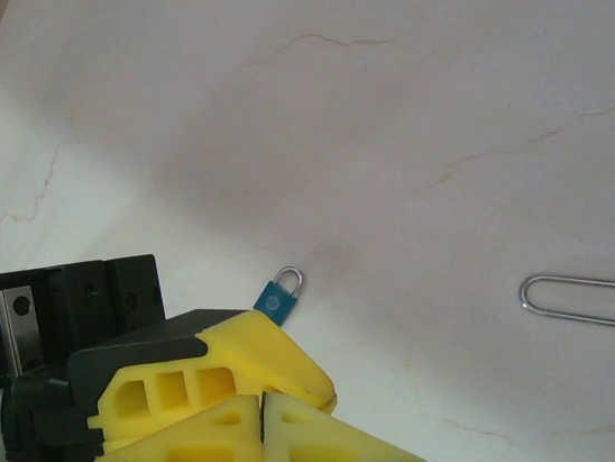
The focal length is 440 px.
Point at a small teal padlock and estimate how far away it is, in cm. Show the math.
Pixel: (275, 302)
Edges: (267, 283), (295, 302)
Size in pixels = √((295 − 267)² + (302 − 283)²) = 34 px
Real size ≈ 2.4 cm
Distance = focal length × real size ÷ size in pixels = 440 × 2.4 ÷ 34 = 31.1 cm
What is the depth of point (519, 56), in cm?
26.9
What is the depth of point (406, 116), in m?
0.30
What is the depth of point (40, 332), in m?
0.14
